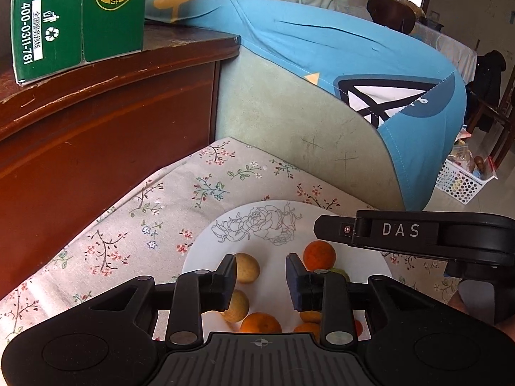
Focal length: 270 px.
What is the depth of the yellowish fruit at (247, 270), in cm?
23.4
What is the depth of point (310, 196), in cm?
32.7
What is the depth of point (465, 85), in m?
1.61
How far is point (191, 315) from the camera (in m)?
0.07
